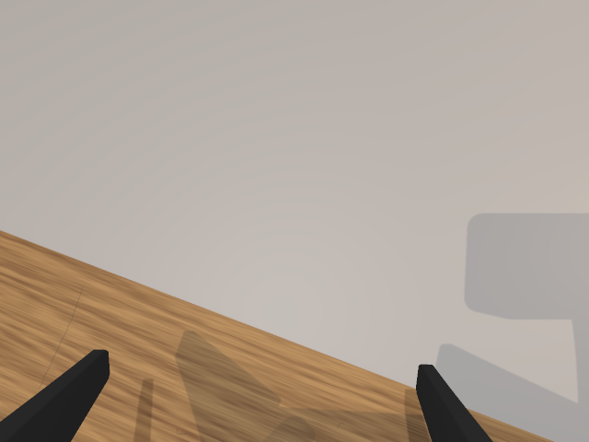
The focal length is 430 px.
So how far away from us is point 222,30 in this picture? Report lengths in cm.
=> 24.4
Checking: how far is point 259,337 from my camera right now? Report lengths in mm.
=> 182
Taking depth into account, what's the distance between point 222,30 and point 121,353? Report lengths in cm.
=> 17.8
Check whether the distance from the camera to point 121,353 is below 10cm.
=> No
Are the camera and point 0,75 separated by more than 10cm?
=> Yes
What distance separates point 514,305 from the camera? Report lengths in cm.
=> 18.4
